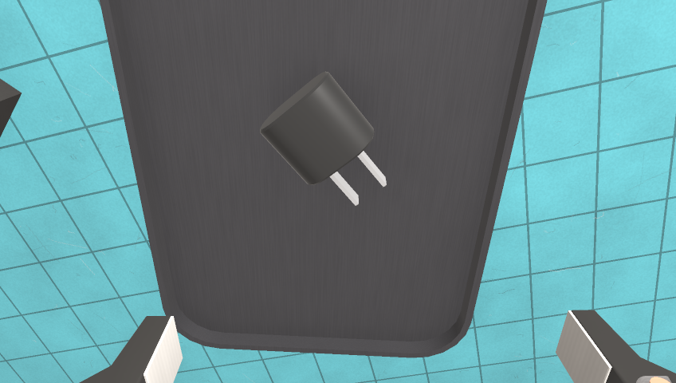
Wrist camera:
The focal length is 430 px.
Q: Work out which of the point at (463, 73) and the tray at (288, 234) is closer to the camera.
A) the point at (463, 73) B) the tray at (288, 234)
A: A
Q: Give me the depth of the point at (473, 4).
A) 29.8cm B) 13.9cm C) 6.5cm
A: B
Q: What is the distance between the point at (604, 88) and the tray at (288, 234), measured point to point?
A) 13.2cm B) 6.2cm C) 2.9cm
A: A
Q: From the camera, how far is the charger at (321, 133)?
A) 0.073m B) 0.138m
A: B
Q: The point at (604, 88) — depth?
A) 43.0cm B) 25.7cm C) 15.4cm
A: C
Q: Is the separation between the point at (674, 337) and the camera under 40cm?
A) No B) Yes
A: B
